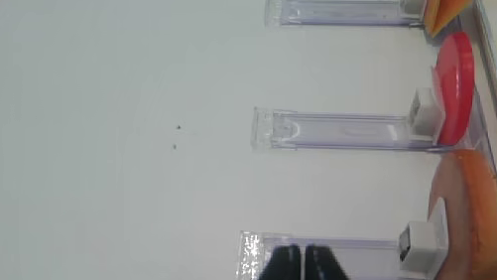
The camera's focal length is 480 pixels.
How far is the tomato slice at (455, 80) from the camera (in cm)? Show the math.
Actual span ≈ 7.6 cm
Edge pixels: (454, 33), (457, 142)
Span in the image = √((457 - 454)² + (142 - 33)²) = 109 px
Distance = focal length · actual span / span in the image = 480 · 7.6 / 109 = 33.5 cm
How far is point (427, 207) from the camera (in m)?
0.342
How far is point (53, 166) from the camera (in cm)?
38.1
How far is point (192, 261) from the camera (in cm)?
32.8
